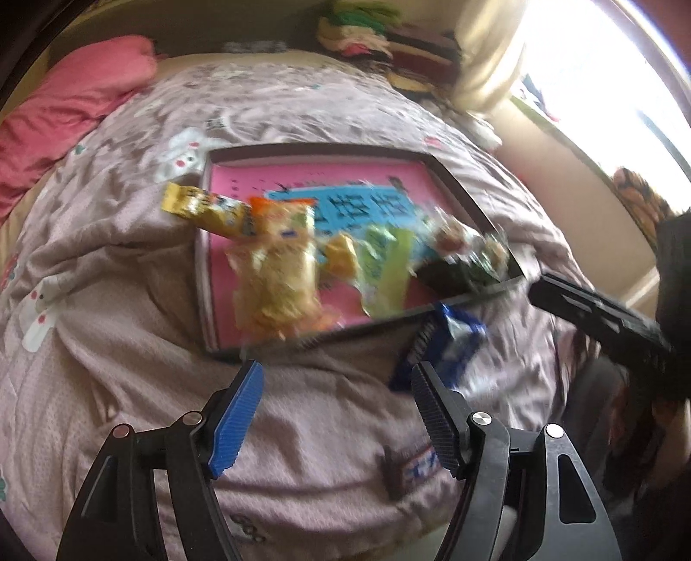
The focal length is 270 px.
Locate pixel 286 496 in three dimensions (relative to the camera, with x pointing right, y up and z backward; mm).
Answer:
(-32, -119, -123)

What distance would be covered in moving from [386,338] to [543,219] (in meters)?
0.451

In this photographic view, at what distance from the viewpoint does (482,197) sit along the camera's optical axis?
35.1 cm

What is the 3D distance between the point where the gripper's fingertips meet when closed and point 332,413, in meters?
0.055

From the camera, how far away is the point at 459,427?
0.070 meters

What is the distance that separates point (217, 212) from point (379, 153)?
0.789 ft

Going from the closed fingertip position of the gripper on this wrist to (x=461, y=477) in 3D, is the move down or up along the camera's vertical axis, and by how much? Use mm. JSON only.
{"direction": "down", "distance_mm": 19}

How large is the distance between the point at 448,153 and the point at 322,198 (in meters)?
0.334

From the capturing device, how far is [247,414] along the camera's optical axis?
0.091m

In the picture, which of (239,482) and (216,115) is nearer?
(239,482)

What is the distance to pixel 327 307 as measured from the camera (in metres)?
0.201

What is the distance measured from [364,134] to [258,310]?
0.405 metres

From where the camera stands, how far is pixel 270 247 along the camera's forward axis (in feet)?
0.495

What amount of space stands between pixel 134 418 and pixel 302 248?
0.148 metres

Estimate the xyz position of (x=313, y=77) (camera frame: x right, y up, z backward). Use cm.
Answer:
(-8.1, 66.4, -61.2)

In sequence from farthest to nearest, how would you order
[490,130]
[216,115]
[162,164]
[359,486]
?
[490,130] > [216,115] > [162,164] > [359,486]

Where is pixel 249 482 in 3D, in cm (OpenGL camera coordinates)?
(-5.2, -10.8, -11.9)

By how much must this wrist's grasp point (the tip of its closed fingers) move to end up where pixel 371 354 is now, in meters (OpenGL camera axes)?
(0.023, -0.009, -0.059)

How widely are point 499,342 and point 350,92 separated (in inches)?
28.82

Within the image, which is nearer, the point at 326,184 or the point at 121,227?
the point at 121,227

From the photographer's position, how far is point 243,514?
106mm

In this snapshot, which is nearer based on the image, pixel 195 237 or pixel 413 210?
pixel 195 237

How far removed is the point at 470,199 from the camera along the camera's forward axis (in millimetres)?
296

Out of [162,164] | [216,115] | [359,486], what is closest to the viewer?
[359,486]

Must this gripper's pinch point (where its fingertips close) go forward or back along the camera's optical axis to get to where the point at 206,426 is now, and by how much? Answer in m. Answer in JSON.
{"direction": "back", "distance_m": 0.062}

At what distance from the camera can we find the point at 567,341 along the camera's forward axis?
23.2cm

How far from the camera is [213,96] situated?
0.397 m
